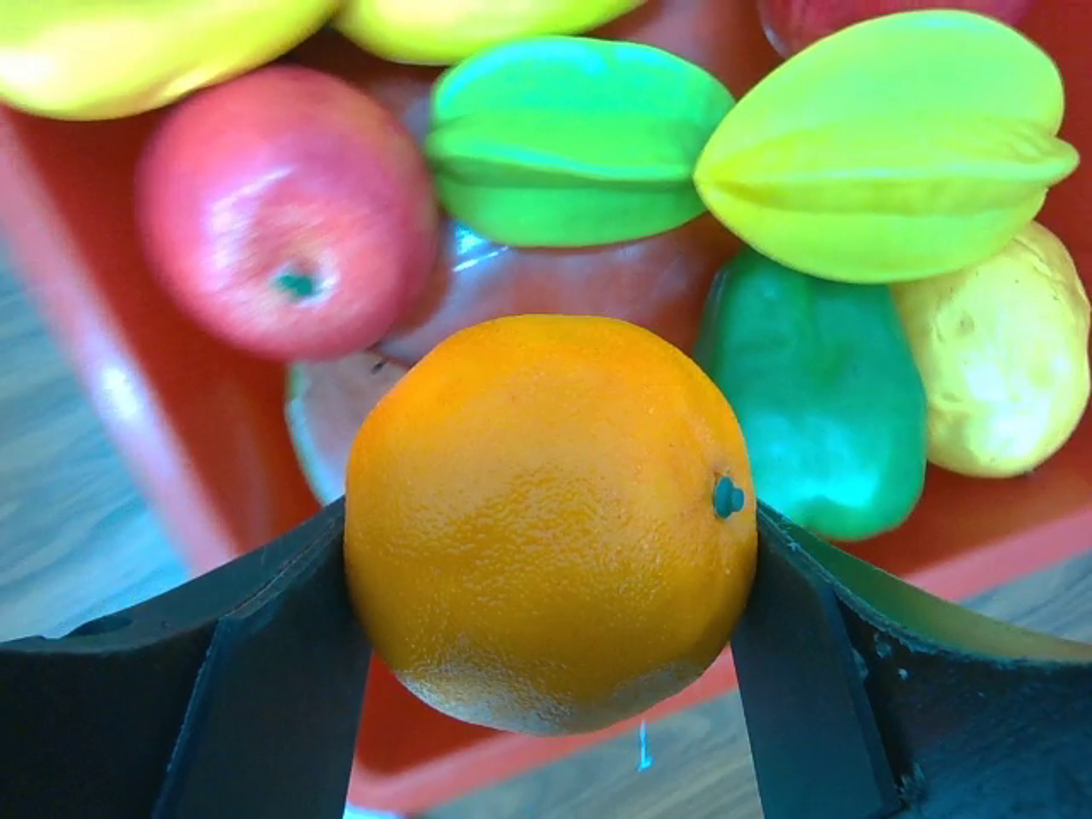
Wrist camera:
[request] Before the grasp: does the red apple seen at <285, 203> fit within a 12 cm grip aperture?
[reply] yes
